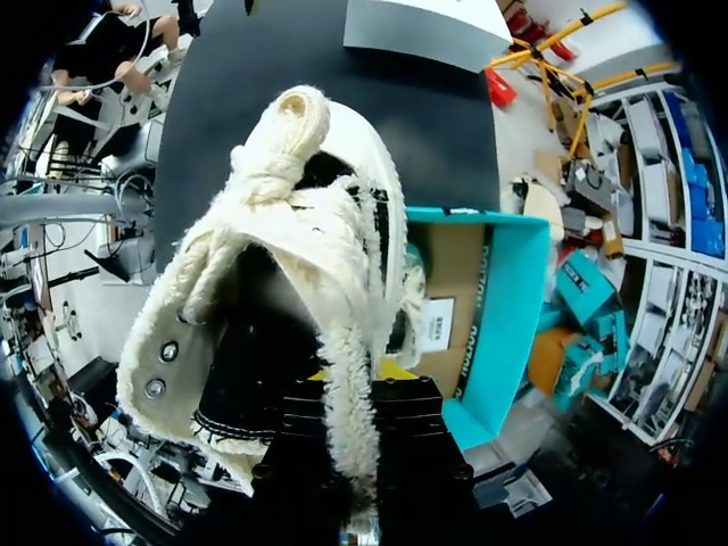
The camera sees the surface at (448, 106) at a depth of 36.2 centimeters.
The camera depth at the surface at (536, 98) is 107.1 centimeters.
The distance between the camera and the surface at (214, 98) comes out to 30.5 centimeters.
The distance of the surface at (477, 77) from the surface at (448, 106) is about 13.2 centimeters.
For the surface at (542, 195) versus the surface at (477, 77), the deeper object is the surface at (542, 195).
